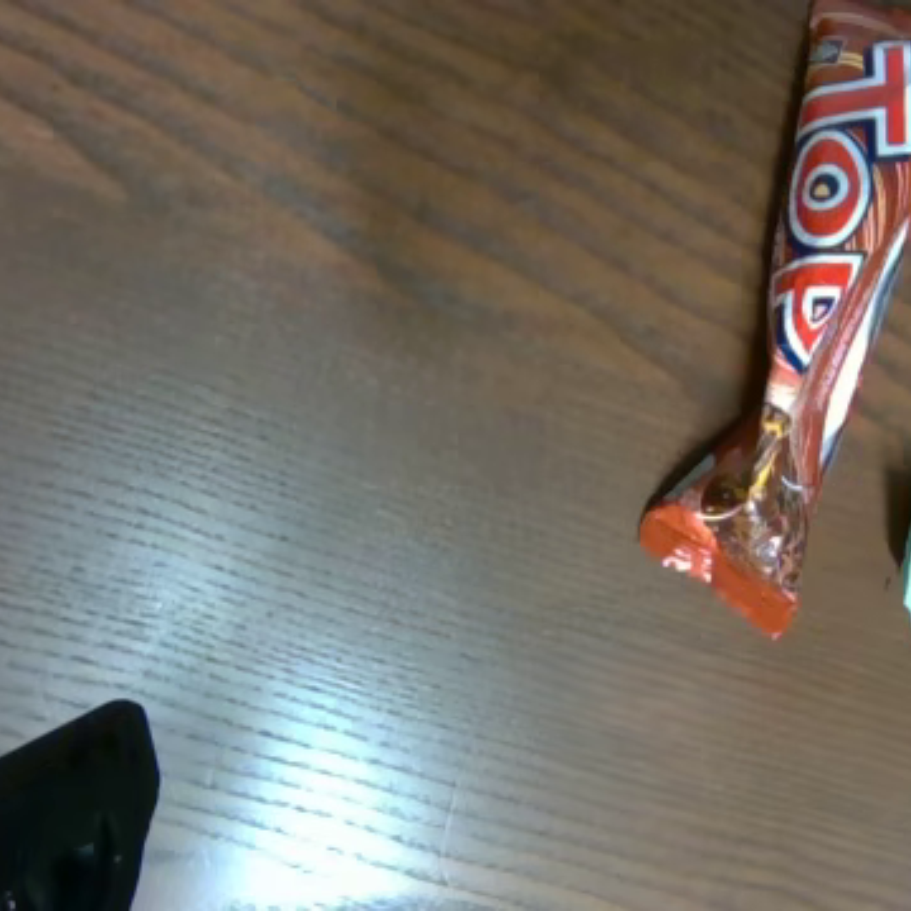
Sideways distance, fingertips to the red snack bag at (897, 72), in mm? -> Estimate: 90 mm to the right.
After a 85 mm push forward along its pointing axis, is the end effector still shy of the red snack bag? Return a boolean. -> true
